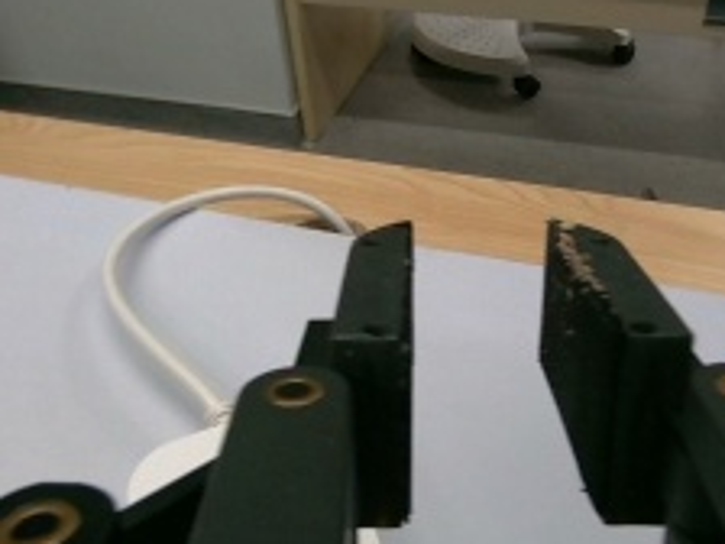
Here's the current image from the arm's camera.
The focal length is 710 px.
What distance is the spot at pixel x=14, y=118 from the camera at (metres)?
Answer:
Estimated at 0.526 m.
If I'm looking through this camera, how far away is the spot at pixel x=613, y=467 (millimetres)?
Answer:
79 mm from the camera.
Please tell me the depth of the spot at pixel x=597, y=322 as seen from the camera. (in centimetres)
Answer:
It's about 8.2 cm away.
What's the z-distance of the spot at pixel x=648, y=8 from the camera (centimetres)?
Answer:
That's 123.9 cm.
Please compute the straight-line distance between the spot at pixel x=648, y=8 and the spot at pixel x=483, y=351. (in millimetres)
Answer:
Somewhere around 1176 mm.
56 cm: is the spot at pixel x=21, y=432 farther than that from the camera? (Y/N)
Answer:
N.
